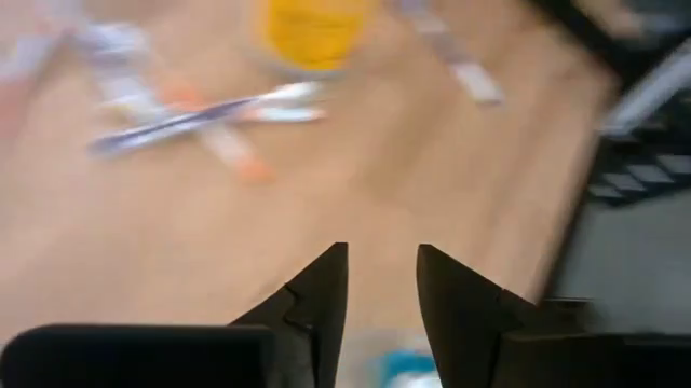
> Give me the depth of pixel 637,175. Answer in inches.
24.5 inches
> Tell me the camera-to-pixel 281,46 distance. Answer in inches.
12.6 inches
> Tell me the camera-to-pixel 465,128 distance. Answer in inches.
16.0 inches
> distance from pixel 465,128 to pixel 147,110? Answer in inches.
12.9 inches
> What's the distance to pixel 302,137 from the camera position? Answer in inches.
13.2 inches
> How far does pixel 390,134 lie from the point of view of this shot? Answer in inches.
14.5 inches
